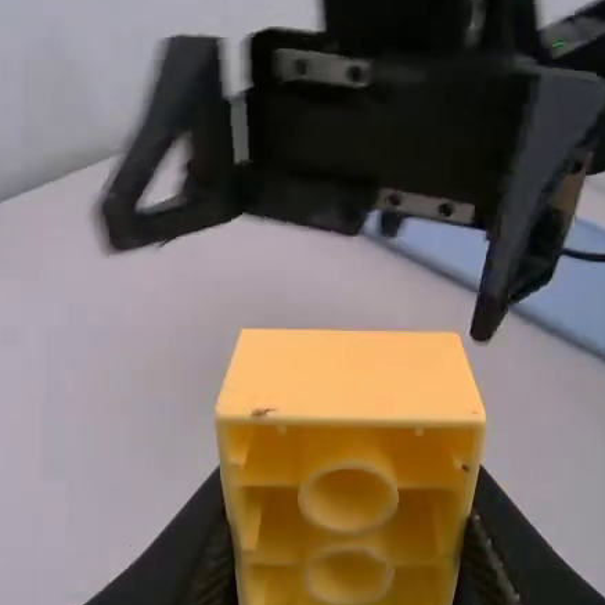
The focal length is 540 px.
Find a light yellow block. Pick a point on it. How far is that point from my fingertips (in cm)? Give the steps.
Where the fingertips would meet: at (345, 482), depth ~ 9.5 cm
Light yellow block: at (350, 432), depth ~ 6.8 cm
Ahead = object depth - fingertip depth = 6.8 - 9.5 = -2.7 cm
Right of the fingertips ~ 0.1 cm
Down from the fingertips ~ -1.6 cm
Straight-line distance = sqrt(ahead**2 + right**2 + down**2) = sqrt((-2.7)**2 + 0.1**2 + (-1.6)**2) = 3.1 cm
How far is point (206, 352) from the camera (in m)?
0.375
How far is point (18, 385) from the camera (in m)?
0.315
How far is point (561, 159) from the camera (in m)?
0.141
